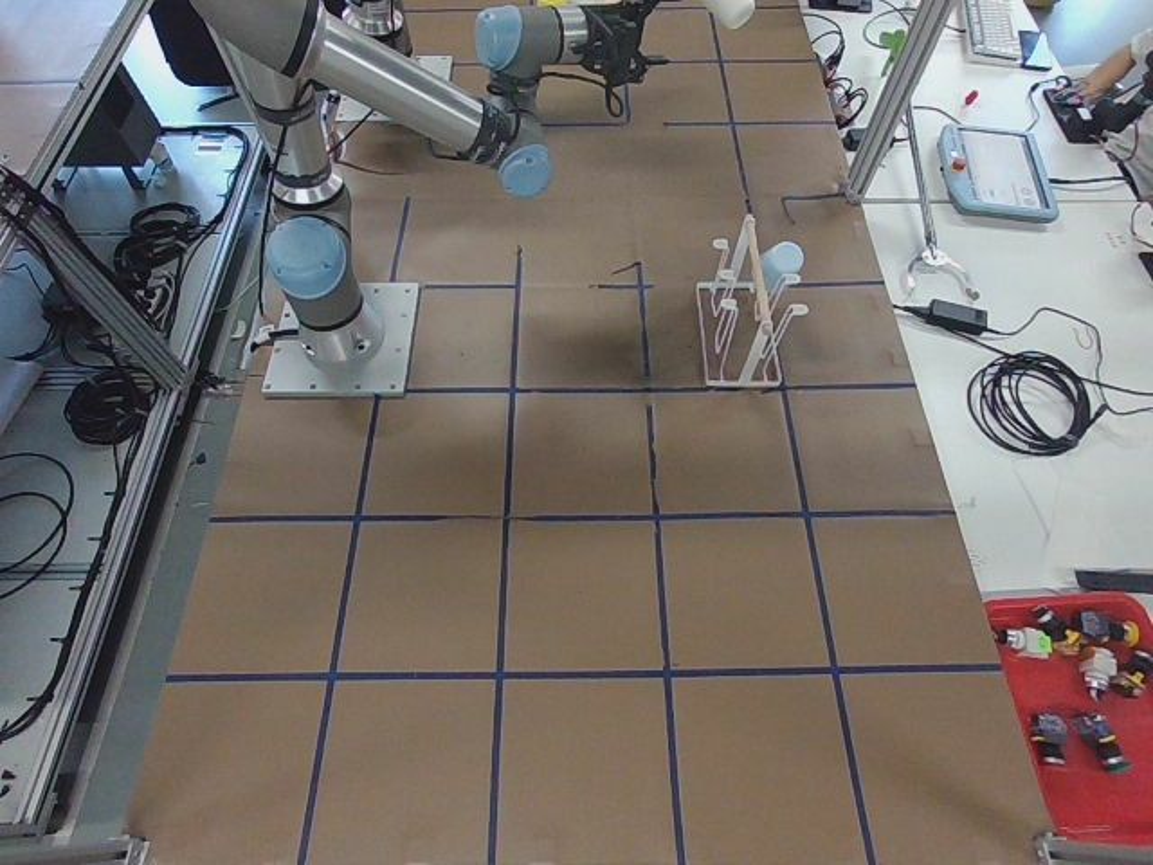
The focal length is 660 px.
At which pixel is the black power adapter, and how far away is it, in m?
(952, 312), 1.328 m
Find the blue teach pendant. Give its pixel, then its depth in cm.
(986, 172), 152.0 cm
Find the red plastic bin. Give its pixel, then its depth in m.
(1087, 799), 0.921 m
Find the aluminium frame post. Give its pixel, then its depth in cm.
(923, 36), 110.2 cm
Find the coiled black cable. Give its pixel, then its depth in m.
(1029, 404), 1.235 m
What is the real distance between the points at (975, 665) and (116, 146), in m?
2.761
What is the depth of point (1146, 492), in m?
1.152
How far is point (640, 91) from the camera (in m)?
1.602
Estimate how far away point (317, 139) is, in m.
1.006
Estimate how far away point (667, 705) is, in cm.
92.5
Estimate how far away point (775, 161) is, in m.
1.472
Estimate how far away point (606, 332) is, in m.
1.245
